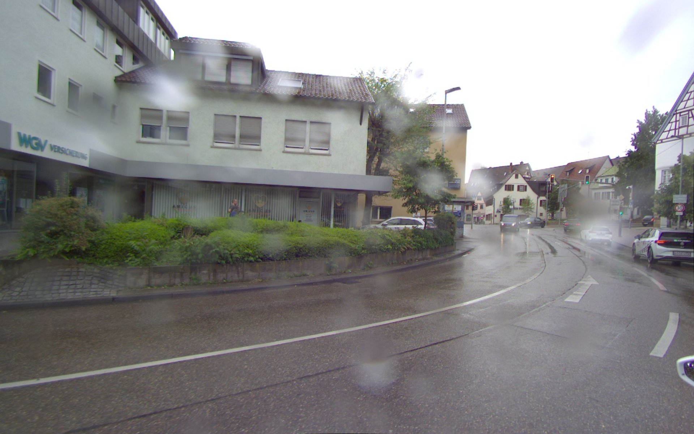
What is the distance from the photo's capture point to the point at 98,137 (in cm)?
1471

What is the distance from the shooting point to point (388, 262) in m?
12.2

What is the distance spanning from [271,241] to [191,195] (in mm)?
9157

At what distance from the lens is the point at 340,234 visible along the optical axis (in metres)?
11.3

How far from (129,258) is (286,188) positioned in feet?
33.0

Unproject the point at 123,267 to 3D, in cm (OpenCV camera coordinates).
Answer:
(-464, 95, 731)

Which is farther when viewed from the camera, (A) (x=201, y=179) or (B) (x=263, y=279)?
(A) (x=201, y=179)

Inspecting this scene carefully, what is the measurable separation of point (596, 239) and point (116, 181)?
3280 cm

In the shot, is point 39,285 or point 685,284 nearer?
point 39,285

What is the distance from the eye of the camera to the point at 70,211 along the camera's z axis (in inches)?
293

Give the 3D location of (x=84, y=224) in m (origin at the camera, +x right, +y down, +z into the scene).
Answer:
(-5.80, 0.11, 7.78)

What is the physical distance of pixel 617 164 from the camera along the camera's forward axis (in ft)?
206

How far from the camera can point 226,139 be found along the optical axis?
16.6 m

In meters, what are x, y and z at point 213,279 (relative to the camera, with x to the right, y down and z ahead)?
(-3.16, 1.34, 8.22)

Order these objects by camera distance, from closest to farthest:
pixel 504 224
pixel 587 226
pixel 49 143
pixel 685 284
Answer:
pixel 49 143 < pixel 685 284 < pixel 587 226 < pixel 504 224

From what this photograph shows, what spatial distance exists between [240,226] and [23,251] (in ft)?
15.7

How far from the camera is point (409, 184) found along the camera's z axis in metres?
13.7

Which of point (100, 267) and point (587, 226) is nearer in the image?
point (100, 267)

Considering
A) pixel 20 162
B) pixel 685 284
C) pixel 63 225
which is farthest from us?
pixel 685 284

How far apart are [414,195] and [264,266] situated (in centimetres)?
689

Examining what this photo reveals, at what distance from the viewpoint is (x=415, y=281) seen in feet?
44.5

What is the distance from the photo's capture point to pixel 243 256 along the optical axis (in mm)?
8706

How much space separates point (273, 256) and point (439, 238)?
8.83 m
